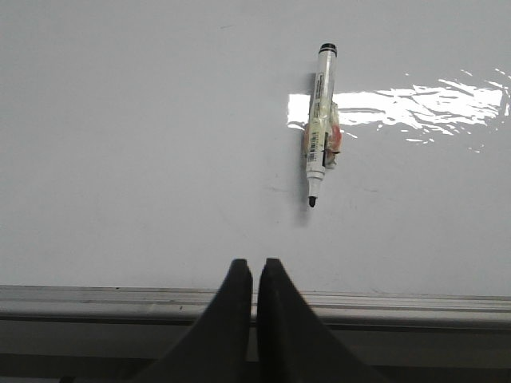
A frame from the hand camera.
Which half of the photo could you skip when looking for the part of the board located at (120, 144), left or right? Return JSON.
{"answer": "right"}
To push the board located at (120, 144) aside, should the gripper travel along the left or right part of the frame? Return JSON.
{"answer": "left"}
